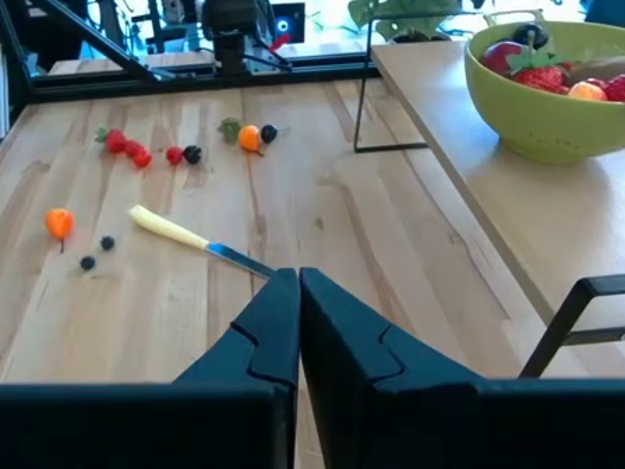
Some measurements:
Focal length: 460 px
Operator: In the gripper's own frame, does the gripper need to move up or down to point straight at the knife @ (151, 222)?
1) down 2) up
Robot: 1
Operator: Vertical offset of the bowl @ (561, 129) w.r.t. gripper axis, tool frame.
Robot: 7mm up
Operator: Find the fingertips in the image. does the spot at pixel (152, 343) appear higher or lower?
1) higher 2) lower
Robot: 2
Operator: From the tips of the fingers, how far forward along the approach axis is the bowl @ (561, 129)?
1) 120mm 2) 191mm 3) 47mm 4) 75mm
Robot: 2
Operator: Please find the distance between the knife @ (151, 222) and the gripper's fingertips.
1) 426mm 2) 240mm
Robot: 1
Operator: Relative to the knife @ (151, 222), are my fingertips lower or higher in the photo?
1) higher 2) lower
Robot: 2
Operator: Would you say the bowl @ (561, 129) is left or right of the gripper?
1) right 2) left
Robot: 1
